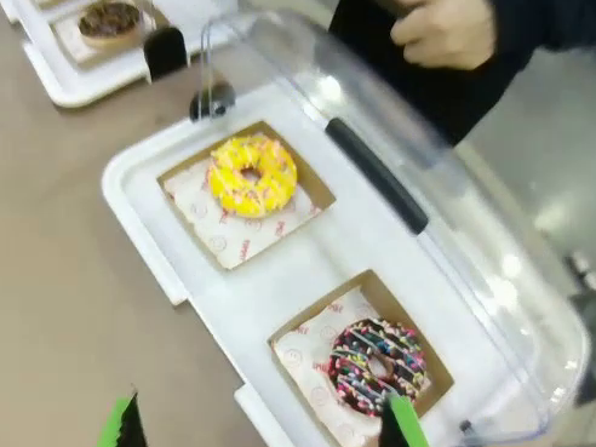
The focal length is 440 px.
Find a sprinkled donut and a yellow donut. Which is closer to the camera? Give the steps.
Sprinkled donut: pixel (368, 339), depth ≈ 39.4 cm
Yellow donut: pixel (258, 155), depth ≈ 45.6 cm
Depths: 39.4 < 45.6
Answer: sprinkled donut
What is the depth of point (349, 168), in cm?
49.7
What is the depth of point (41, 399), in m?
0.394
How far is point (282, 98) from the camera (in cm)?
51.8
